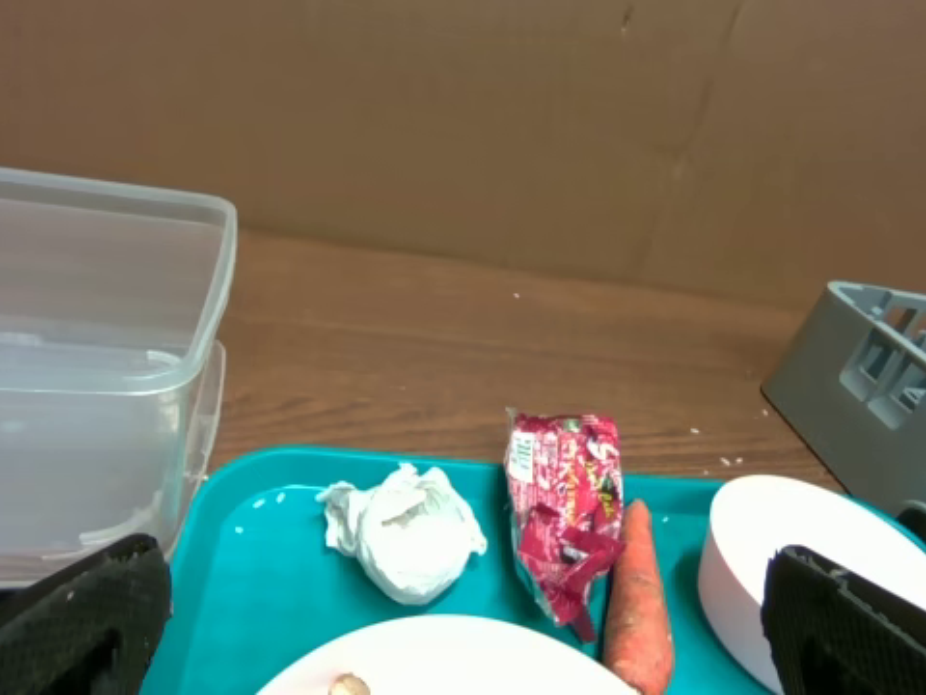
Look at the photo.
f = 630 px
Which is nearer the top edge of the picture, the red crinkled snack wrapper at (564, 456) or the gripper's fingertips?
the red crinkled snack wrapper at (564, 456)

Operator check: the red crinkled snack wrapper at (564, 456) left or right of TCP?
right

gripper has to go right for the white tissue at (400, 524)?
no

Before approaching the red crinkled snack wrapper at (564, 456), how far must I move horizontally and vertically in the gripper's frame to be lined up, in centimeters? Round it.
right by 5 / down by 13

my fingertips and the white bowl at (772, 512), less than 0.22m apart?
no

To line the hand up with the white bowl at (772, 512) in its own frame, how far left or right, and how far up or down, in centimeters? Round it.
right by 17 / down by 16

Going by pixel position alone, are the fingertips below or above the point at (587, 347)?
below

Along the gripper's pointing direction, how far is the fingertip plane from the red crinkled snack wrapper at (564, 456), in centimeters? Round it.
21

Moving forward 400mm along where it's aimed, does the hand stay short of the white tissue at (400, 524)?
no

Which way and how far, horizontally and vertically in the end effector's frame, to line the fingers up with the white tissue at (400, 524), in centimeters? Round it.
left by 3 / down by 12

